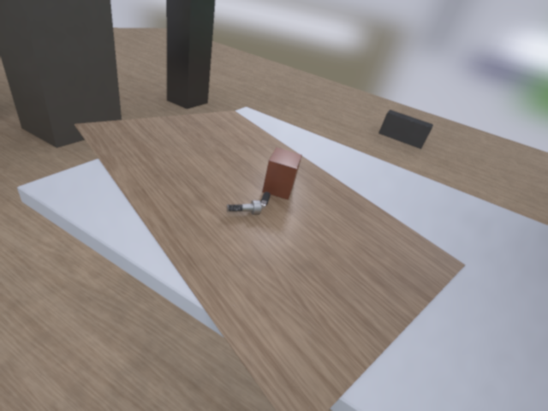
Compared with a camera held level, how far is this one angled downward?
roughly 35 degrees

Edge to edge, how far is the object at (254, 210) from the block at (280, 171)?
roughly 0.051 m

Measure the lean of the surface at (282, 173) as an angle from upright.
roughly 0 degrees

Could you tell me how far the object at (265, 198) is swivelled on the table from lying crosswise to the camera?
roughly 79 degrees

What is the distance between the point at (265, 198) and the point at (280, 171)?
roughly 0.051 m

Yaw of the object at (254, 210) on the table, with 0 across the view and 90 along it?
roughly 17 degrees

